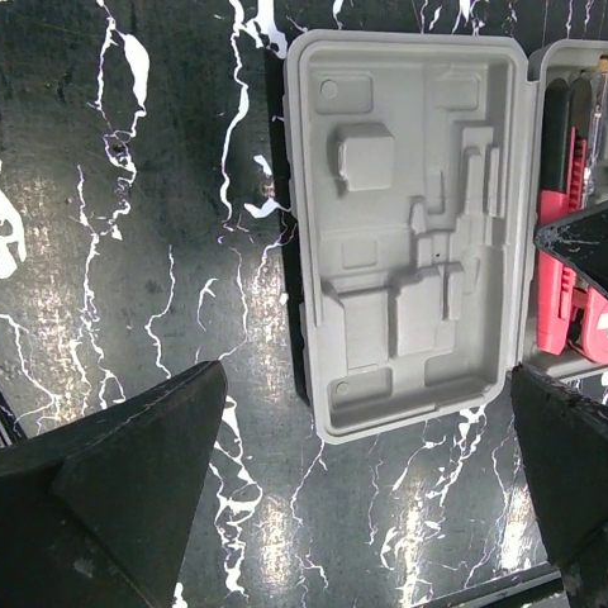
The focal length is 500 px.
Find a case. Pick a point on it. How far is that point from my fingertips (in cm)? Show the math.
Where the fingertips would meet: pixel (364, 372), depth ≈ 14.9 cm
Case: pixel (412, 127), depth ≈ 25.0 cm
Ahead = object depth − fingertip depth = 25.0 − 14.9 = 10.1 cm
Right of the fingertips ≈ 2.3 cm
Down from the fingertips ≈ -11.1 cm
Distance = √(ahead² + right² + down²) = √(10.1² + 2.3² + (-11.1)²) = 15.2 cm
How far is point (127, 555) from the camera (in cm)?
9.0
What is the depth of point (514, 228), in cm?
27.6
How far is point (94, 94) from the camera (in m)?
0.201
